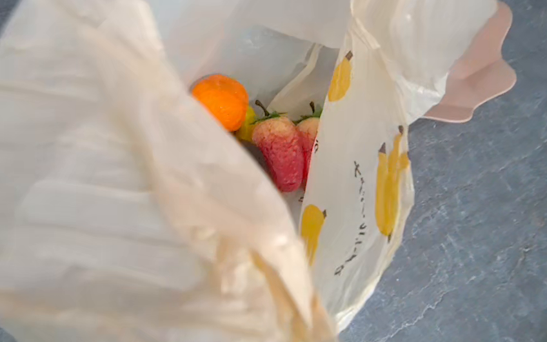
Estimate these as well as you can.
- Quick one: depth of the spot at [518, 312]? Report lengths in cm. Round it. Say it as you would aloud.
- Fifty-three centimetres
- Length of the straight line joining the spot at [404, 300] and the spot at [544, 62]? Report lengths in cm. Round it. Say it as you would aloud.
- Forty-one centimetres
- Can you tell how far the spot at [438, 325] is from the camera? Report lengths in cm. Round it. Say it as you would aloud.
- Fifty centimetres
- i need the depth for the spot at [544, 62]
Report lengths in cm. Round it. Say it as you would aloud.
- Sixty-five centimetres
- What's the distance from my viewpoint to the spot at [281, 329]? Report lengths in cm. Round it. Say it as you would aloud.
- Eight centimetres
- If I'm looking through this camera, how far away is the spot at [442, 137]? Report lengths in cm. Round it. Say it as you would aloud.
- Fifty-seven centimetres
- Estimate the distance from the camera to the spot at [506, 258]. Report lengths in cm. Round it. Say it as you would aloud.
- Fifty-five centimetres
